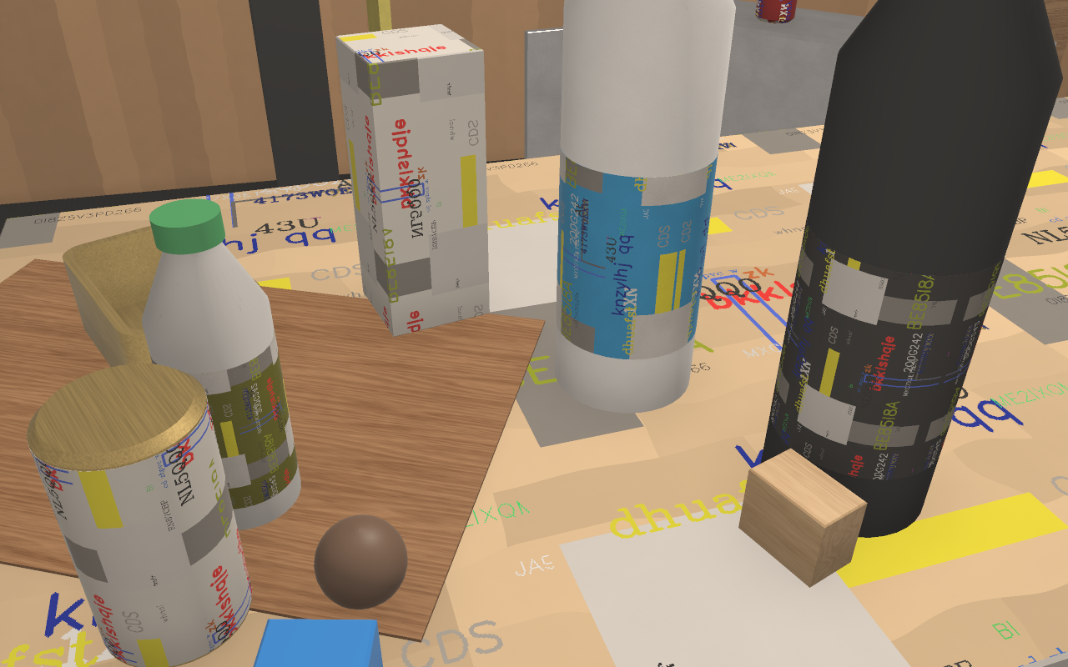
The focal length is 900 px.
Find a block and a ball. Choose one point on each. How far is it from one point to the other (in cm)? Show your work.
Block: pixel (801, 516), depth ~ 42.8 cm
Ball: pixel (360, 562), depth ~ 40.0 cm
Gap across the image ~ 20.4 cm
Depth gap = 42.8 - 40.0 = 2.8 cm
Distance = sqrt(gap across the image**2 + depth gap**2) = sqrt(20.4**2 + 2.8**2) = 20.6 cm
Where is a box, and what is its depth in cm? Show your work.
Position in the image: (418, 173)
Edges: (407, 27), (440, 324)
Size in pixels = sqrt((440 - 407)**2 + (324 - 27)**2) = 299 px
Actual size ~ 19.7 cm
Depth = focal length * actual size / size in pixels = 900 * 19.7 / 299 = 59.3 cm
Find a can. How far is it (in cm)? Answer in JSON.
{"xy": [144, 511], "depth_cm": 34.5}
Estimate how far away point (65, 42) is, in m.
2.77
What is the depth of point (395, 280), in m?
0.60
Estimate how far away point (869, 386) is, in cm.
41.9
